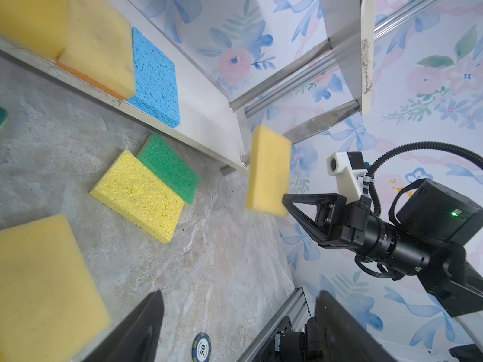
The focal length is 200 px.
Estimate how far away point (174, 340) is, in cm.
27.6
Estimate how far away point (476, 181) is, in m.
0.56
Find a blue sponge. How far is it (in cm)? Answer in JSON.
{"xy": [154, 98], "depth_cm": 28.1}
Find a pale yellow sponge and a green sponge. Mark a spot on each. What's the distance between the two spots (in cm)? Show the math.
Pale yellow sponge: pixel (128, 189), depth ~ 27.7 cm
Green sponge: pixel (156, 156), depth ~ 33.5 cm
Gap in the image plane ~ 5.2 cm
Depth gap = 33.5 - 27.7 = 5.8 cm
Distance = sqrt(gap in the image plane**2 + depth gap**2) = sqrt(5.2**2 + 5.8**2) = 7.8 cm
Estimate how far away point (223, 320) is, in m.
0.37
